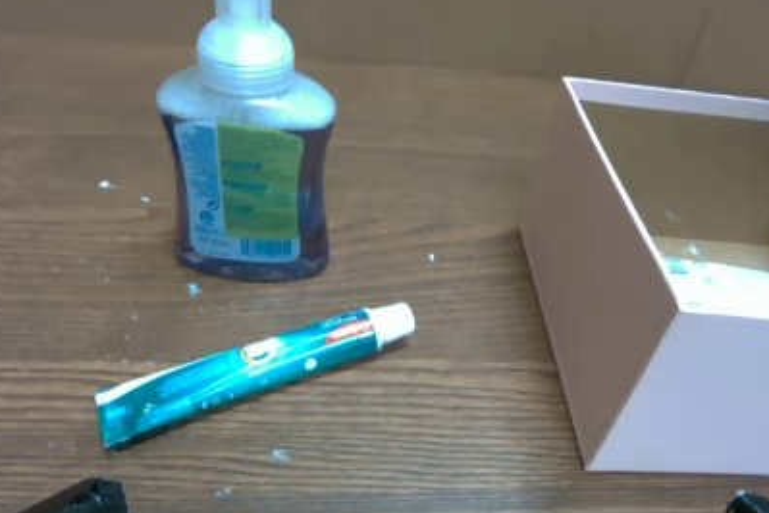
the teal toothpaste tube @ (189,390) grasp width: 23 millimeters.
